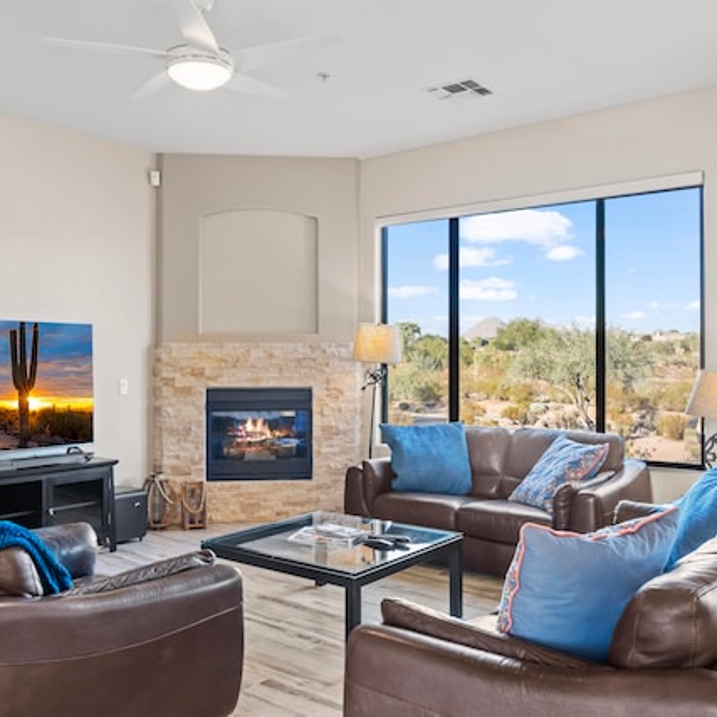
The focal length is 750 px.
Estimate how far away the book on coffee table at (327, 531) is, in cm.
370.9
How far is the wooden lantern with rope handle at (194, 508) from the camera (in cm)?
589.5
